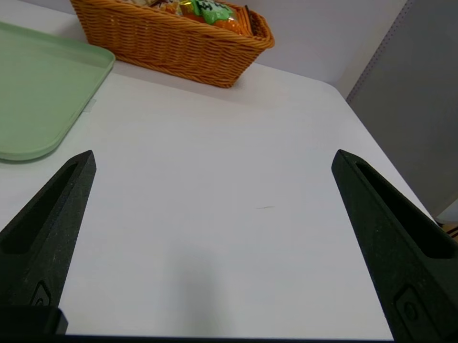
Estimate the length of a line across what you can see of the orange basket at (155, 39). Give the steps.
Actual size ≈ 24.8 cm
Edges: (86, 36), (262, 51)
Size in the image = sqrt((262 - 86)^2 + (51 - 36)^2) = 177 px
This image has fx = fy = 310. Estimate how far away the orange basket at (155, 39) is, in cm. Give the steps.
Depth = focal length * actual size / size in the image = 310 * 24.8 / 177 = 43.4 cm
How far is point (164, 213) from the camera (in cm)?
25.2
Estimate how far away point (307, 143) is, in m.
0.403
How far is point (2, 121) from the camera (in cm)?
28.9
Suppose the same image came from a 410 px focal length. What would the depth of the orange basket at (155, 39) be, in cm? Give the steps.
Depth = focal length * actual size / size in the image = 410 * 24.8 / 177 = 57.4 cm
